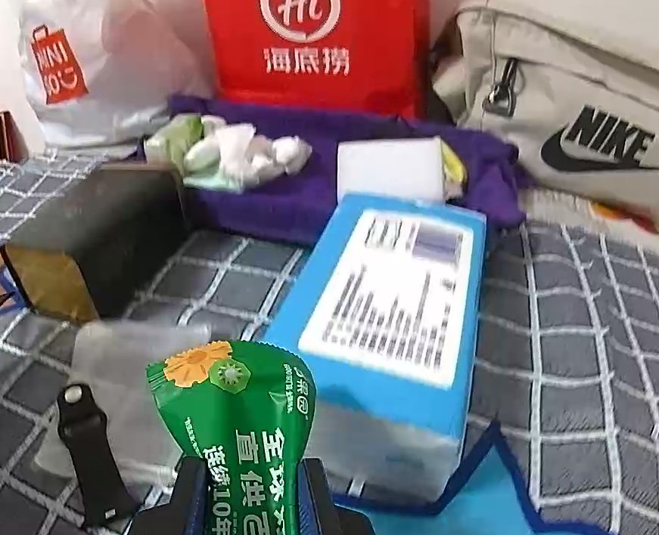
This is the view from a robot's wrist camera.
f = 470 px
Q: How far does the camera sit from the surface at (203, 513) in millimeters? Return JSON.
A: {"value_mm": 87}
Q: What is the distance between the camera and the surface at (237, 300) in millimeters? Return JSON.
A: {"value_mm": 296}
Q: Is the surface at (225, 397) more than 74 millimeters from where the picture was taken? Return JSON.
A: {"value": true}
